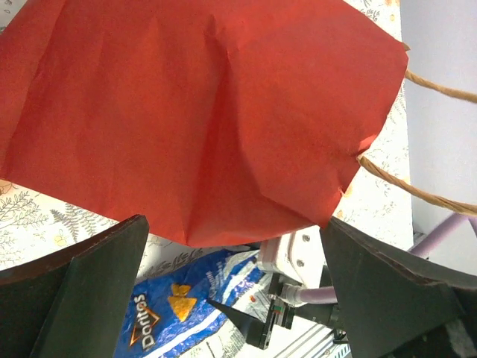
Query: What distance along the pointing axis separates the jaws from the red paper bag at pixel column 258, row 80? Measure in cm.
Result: 5.8 cm
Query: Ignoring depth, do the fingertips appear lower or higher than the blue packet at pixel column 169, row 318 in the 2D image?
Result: Higher
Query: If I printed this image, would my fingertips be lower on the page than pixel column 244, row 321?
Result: No
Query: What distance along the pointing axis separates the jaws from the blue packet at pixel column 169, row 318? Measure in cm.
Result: 1.5 cm
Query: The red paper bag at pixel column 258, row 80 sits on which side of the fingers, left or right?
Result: Right
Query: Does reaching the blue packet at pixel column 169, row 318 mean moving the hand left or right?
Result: Left
